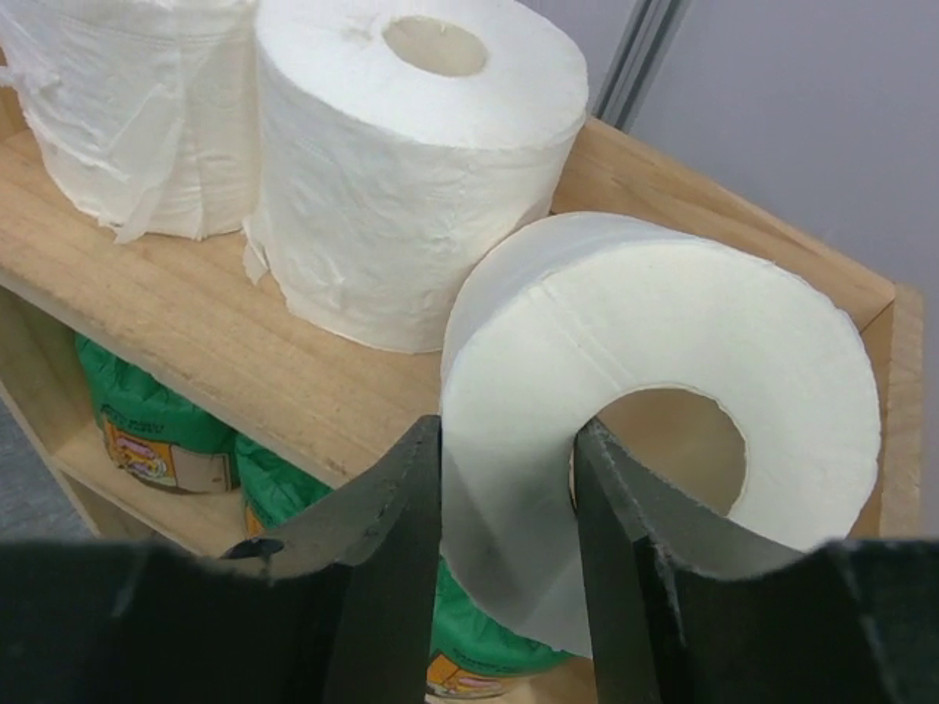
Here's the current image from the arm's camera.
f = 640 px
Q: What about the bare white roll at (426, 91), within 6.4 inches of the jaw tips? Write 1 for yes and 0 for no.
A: 1
